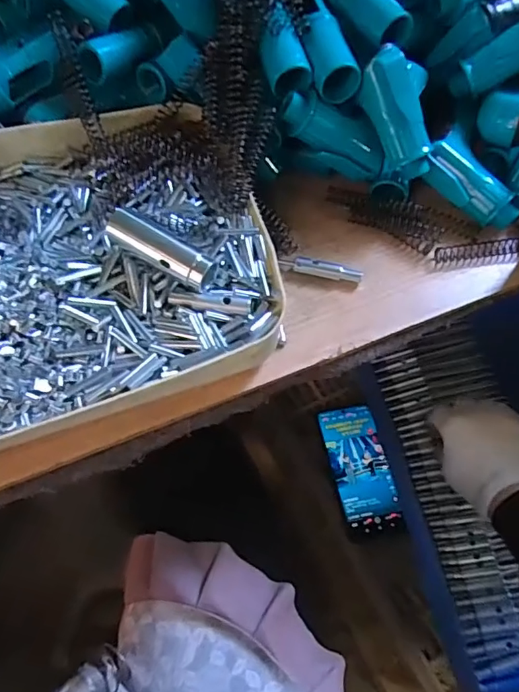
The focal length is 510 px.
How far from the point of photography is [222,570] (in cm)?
43.2

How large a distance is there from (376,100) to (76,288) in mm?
241

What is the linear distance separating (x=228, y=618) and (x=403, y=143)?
387 mm

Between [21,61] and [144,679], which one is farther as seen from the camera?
[144,679]

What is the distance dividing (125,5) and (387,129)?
213 millimetres

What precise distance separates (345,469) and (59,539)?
48.2cm

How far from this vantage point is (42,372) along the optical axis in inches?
11.39

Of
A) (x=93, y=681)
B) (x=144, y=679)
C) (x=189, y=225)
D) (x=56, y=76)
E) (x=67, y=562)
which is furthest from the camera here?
(x=67, y=562)

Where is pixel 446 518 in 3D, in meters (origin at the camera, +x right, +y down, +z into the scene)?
(0.193, 0.178, 0.527)

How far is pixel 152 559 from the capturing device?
0.45 m

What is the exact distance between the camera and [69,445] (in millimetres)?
315

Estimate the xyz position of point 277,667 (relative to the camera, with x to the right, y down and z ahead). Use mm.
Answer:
(14, 246, 390)

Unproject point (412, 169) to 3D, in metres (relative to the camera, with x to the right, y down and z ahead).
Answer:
(0.113, -0.130, 0.375)

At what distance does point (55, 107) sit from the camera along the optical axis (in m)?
0.40

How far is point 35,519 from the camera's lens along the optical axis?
2.592 feet

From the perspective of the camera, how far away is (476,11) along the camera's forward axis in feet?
1.26

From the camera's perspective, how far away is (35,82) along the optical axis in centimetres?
38.1

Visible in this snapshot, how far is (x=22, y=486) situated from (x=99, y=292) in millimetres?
128

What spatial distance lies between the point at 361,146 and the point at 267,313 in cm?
16.0

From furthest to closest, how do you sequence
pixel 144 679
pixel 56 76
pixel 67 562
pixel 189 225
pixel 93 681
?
pixel 67 562 > pixel 144 679 > pixel 56 76 > pixel 189 225 > pixel 93 681

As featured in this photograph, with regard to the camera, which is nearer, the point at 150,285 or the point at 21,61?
the point at 150,285

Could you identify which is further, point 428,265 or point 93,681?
point 428,265

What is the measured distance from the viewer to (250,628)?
1.320ft
